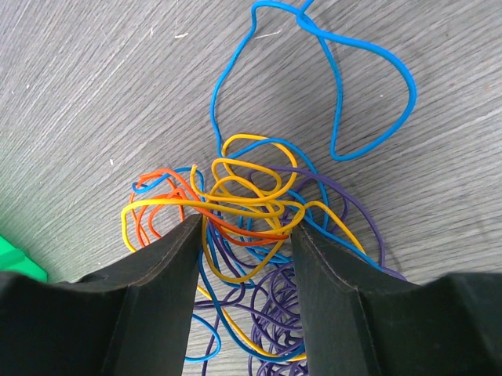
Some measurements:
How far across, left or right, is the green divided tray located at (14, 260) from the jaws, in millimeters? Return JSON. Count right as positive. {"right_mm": -214}
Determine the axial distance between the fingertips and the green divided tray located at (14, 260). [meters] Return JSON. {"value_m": 0.044}
